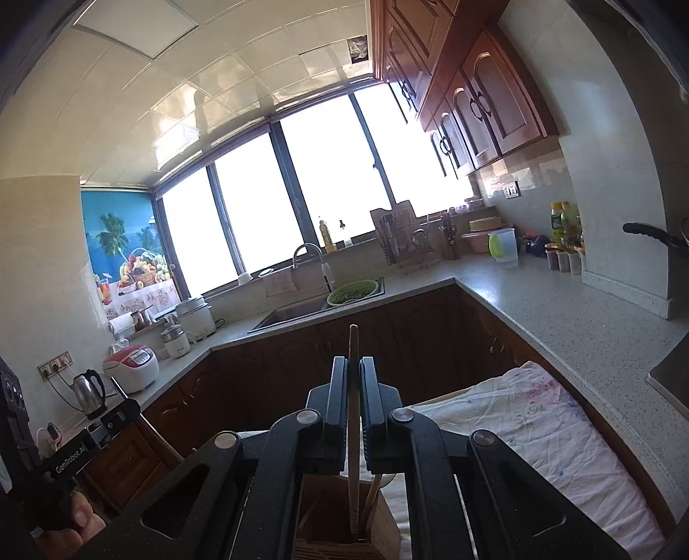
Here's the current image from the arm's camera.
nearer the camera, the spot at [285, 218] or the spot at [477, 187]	The spot at [477, 187]
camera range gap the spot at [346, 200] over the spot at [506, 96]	1.30 m
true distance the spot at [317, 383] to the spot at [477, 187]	1.73 m
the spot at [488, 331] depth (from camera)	0.87 m
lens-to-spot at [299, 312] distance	1.67 m
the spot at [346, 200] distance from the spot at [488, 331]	1.40 m
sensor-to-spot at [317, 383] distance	1.40 m
